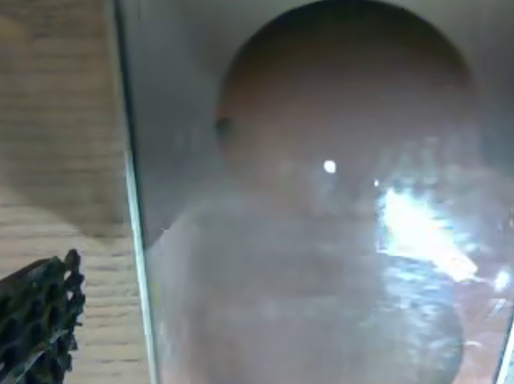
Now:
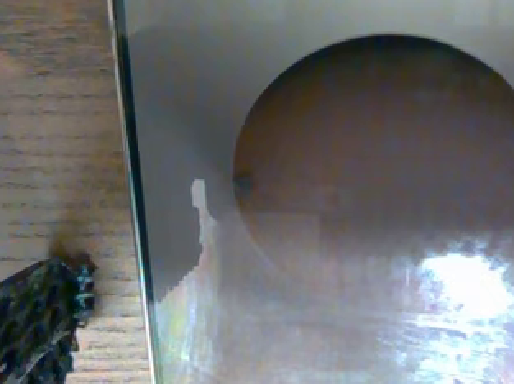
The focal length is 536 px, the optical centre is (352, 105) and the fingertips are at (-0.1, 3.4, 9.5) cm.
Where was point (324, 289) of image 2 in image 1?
[297, 223]
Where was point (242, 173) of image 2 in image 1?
[223, 120]
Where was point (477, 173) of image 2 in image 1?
[427, 118]
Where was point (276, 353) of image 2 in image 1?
[259, 281]
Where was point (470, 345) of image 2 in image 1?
[423, 270]
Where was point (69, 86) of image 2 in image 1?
[67, 46]
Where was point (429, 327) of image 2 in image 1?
[388, 256]
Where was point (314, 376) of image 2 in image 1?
[288, 302]
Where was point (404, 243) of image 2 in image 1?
[365, 181]
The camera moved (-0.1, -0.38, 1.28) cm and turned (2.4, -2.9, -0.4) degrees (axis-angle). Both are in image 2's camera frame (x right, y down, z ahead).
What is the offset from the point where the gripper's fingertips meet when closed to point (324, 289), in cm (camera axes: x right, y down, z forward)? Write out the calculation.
Match in image 1: (297, 223)
Lens distortion: small
Without the rotation = (297, 223) rotated by (-2.4, 2.9, 0.4) degrees = (323, 246)
Shift in y = 246 − 289 = -43 px
Pixels from centre = 246 − 105 = 141 px
Depth = (focal length × move down − pixels from centre × move ahead) ÷ shift = (536 × (-0.38) − 141 × 1.28) ÷ (-43) = (-203.68 − 180.48) ÷ (-43) = -384.16 ÷ (-43) = 8.9 cm
Right of the camera = (x − centre x) × depth ÷ focal length = (324 − 352) × 8.9 ÷ 536 = -0.5 cm
Down from the camera = (y − centre y) × depth ÷ focal length = (289 − 105) × 8.9 ÷ 536 = 3.1 cm
From the fingertips = (right, down, depth) − fingertips = (-0.5, 3.1, 8.9) − (-0.1, 3.4, 9.5) = (-0.4, -0.3, -0.6) cm
Between the fingers? yes
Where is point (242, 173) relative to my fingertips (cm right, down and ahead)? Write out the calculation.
Match in image 1: (223, 120)
Lens distortion: small
Without the rotation = (223, 120) rotated by (-2.4, 2.9, 0.4) degrees = (251, 141)
Shift in y = 141 − 173 = -32 px
Pixels from centre = 141 − 105 = 36 px
Depth = (focal length × move down − pixels from centre × move ahead) ÷ shift = (536 × (-0.38) − 36 × 1.28) ÷ (-32) = (-203.68 − 46.08) ÷ (-32) = -249.76 ÷ (-32) = 7.8 cm
Right of the camera = (x − centre x) × depth ÷ focal length = (242 − 352) × 7.8 ÷ 536 = -1.6 cm
Down from the camera = (y − centre y) × depth ÷ focal length = (173 − 105) × 7.8 ÷ 536 = 1.0 cm
From the fingertips = (right, down, depth) − fingertips = (-1.6, 1.0, 7.8) − (-0.1, 3.4, 9.5) = (-1.5, -2.4, -1.7) cm
Between the fingers? no
